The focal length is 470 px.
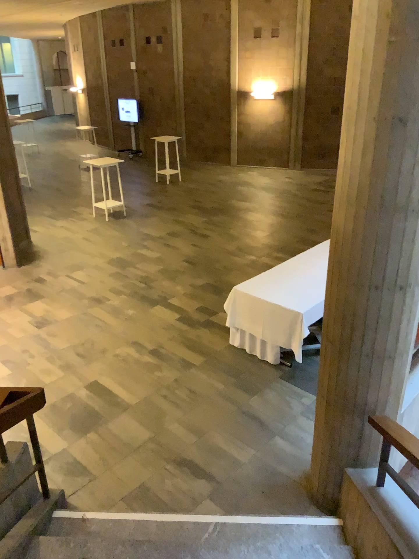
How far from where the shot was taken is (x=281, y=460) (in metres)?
3.71

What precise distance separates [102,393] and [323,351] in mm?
2488

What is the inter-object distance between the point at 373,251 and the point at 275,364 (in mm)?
2700

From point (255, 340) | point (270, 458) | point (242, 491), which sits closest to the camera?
point (242, 491)

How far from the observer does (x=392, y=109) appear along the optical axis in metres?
2.13

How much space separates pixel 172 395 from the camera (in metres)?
4.49

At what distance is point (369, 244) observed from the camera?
2.41 metres

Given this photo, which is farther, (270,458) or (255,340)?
(255,340)

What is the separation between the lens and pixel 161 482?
3.52 meters

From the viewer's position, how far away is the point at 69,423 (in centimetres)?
411

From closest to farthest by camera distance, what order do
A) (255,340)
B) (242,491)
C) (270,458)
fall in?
(242,491), (270,458), (255,340)

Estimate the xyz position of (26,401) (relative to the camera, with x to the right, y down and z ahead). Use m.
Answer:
(-1.13, 0.79, 2.88)

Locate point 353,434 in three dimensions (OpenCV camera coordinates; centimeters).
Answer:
(90, 100, 290)

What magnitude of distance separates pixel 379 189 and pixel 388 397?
4.09 feet

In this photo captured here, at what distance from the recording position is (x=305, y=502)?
10.8 feet

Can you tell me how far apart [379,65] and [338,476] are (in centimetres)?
248

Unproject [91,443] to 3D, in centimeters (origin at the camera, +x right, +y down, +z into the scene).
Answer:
(-97, 142, 389)

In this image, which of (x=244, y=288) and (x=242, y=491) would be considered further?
(x=244, y=288)

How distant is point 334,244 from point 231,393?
94.9 inches

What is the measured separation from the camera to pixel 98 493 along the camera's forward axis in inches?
133

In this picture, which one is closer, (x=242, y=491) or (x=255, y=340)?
(x=242, y=491)

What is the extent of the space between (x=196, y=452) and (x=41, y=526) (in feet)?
4.30

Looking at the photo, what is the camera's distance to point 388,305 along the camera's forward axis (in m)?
2.50
